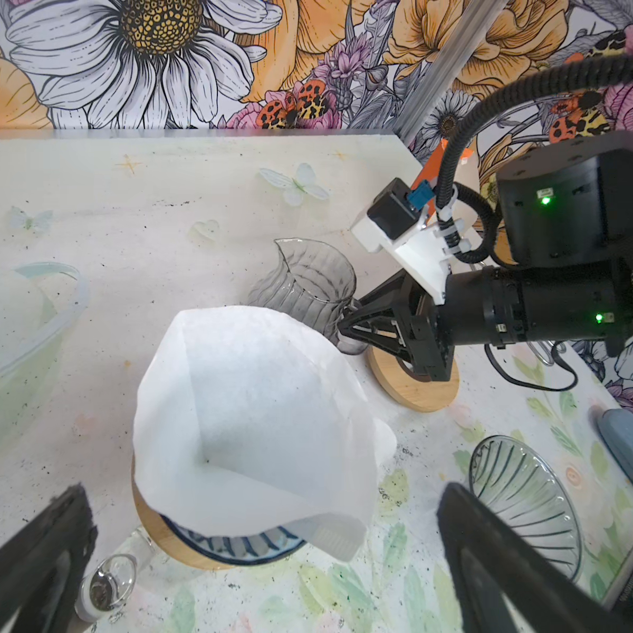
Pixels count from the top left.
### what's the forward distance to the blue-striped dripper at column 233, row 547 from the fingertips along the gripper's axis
1.0 in

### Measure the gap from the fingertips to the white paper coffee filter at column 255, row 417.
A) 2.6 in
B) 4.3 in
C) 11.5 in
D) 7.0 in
B

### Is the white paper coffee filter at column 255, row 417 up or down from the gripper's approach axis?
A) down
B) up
A

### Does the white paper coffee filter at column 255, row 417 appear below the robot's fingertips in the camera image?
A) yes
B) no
B

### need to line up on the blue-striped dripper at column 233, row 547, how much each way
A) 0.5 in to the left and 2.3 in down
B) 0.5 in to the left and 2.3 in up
A

